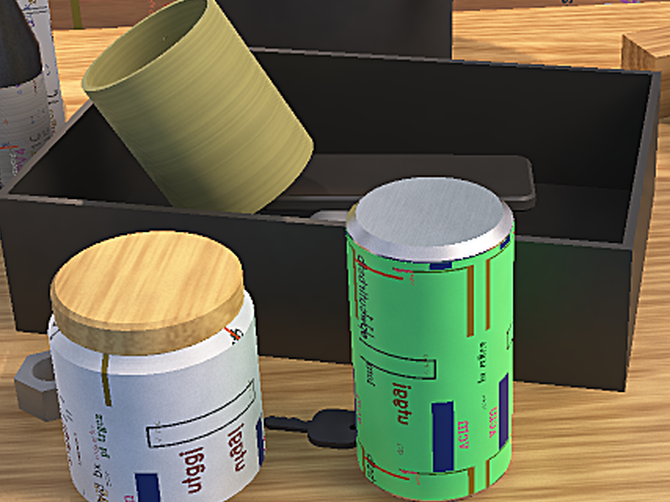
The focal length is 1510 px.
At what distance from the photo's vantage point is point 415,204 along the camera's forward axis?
595 millimetres

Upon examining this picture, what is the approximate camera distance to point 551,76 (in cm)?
82.9

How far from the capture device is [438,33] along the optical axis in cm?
98.7

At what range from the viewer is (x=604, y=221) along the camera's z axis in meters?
0.820

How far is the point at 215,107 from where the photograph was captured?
28.48 inches

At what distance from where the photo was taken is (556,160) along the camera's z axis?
85.4cm

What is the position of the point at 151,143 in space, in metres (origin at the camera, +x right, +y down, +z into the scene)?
(-0.088, -0.052, 0.732)

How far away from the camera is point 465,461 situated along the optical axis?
0.612 metres

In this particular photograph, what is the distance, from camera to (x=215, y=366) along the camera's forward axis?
1.948 feet

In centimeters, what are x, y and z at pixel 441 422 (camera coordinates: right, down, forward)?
(4.2, 6.8, 60.0)

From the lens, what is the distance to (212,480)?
61.6 centimetres
